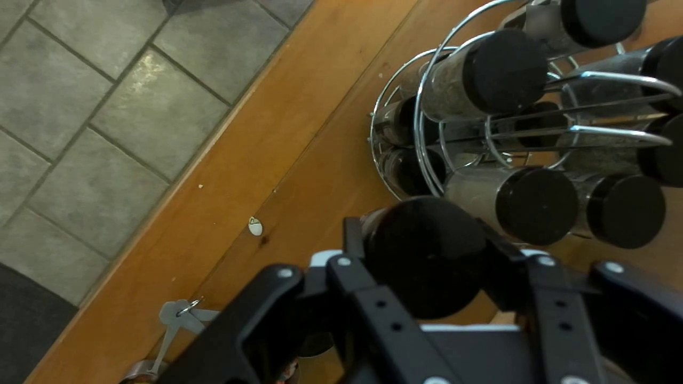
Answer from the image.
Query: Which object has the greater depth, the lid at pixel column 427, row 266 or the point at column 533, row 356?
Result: The lid at pixel column 427, row 266.
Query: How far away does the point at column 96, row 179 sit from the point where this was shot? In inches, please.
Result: 46.8 inches.
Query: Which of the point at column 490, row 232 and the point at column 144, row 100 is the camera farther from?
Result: The point at column 144, row 100.
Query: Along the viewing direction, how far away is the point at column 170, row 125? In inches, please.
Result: 47.6 inches.
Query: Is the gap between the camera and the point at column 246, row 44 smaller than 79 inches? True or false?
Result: True.
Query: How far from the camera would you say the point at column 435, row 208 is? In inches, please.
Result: 5.8 inches.
